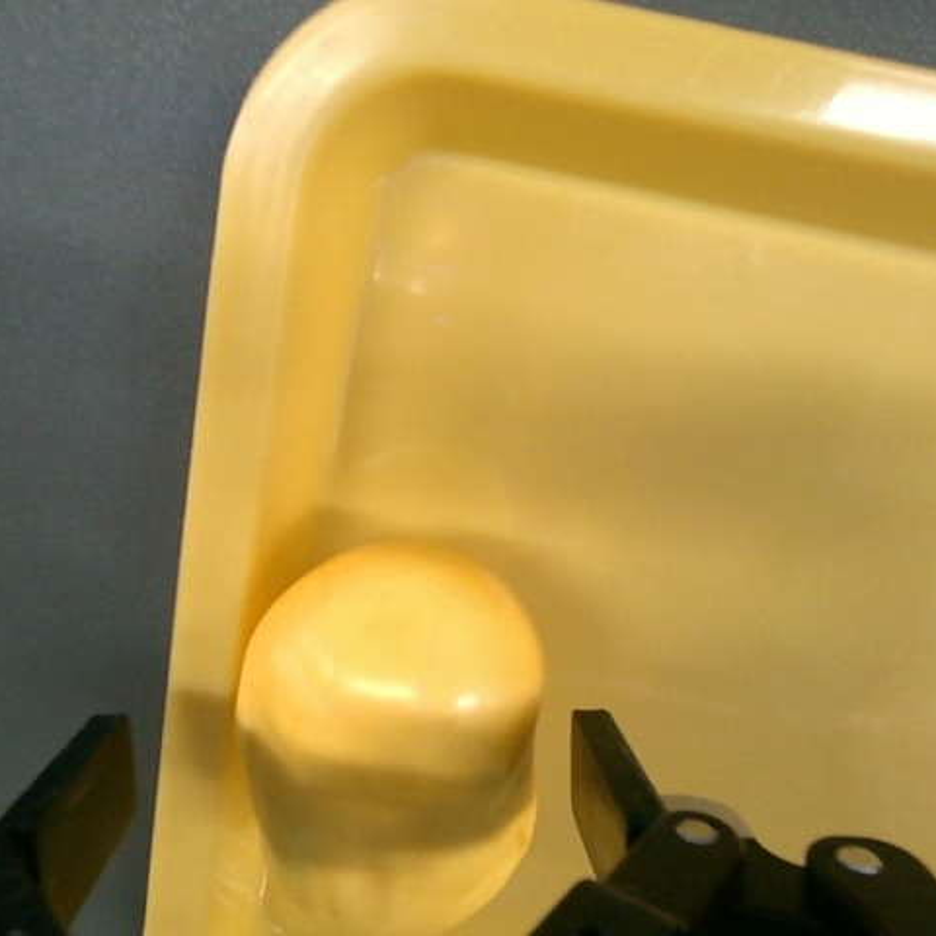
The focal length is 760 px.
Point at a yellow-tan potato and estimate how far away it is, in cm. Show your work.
Location: (390, 749)
Endpoints: (242, 741), (533, 741)
Size in the image = 533 - 242 = 291 px
Actual size ~ 5.8 cm
Distance from the camera = focal length * actual size / size in the image = 760 * 5.8 / 291 = 15.1 cm
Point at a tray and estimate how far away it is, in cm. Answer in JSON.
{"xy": [233, 390], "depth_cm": 14.2}
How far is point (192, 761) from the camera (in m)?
0.170
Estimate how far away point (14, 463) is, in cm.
18.0
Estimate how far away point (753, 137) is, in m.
0.132
